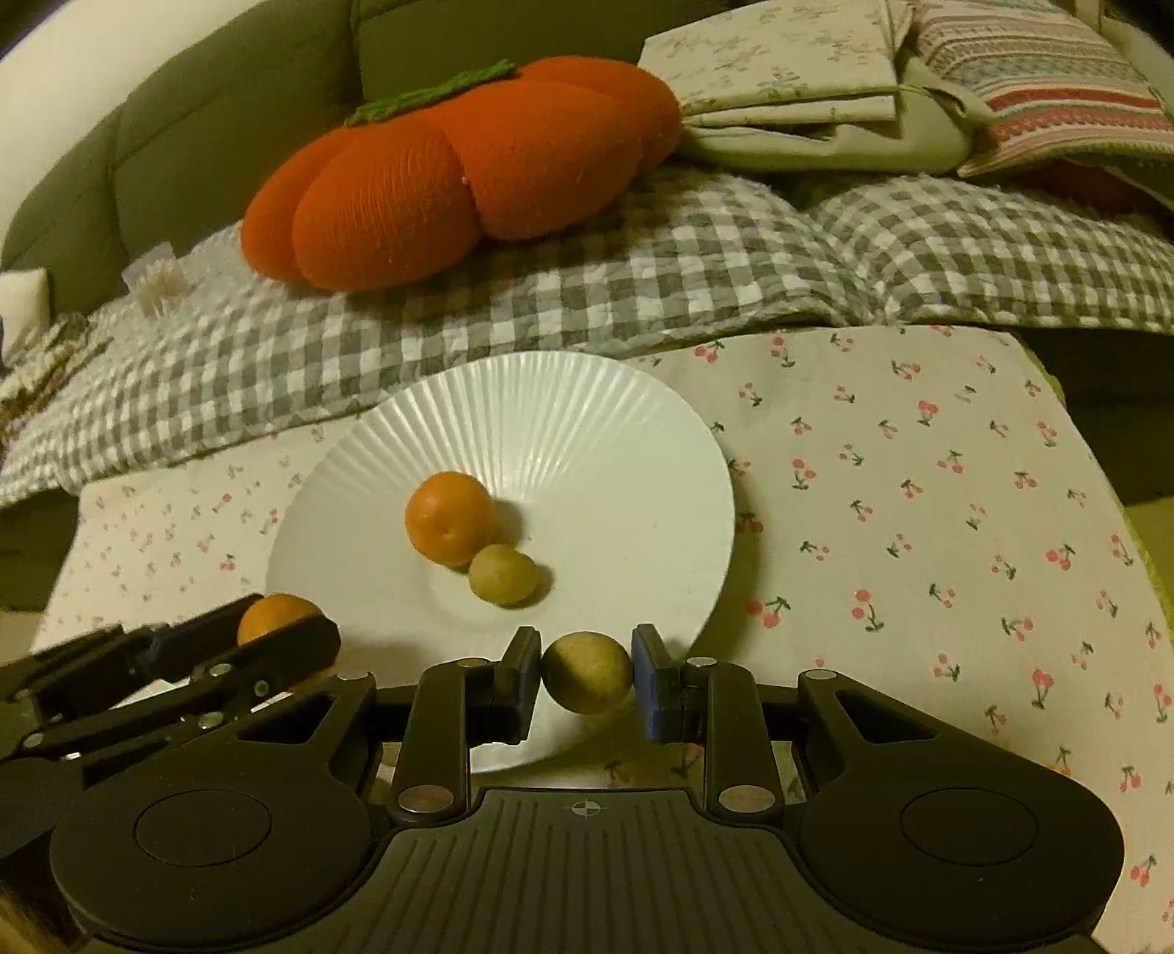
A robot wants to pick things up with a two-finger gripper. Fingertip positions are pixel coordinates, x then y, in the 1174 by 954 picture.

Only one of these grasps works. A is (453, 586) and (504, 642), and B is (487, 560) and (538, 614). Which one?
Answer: B

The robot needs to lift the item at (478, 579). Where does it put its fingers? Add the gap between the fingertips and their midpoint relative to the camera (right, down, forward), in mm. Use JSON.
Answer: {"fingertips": [[440, 608], [582, 558]], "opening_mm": 69, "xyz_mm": [-36, 34, 241]}

